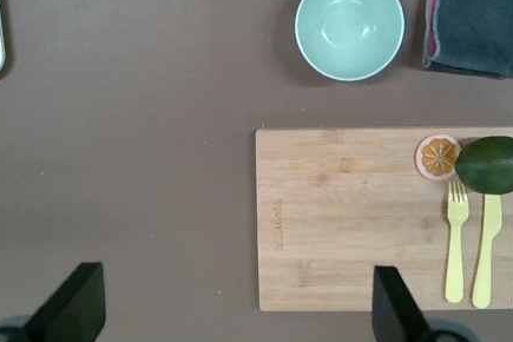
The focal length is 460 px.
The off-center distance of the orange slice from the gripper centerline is 21.4 cm to the right.
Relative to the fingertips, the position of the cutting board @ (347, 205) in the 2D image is higher.
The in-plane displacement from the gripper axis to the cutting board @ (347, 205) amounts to 10.7 cm to the right and 10.6 cm down.
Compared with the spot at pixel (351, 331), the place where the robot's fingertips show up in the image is higher.
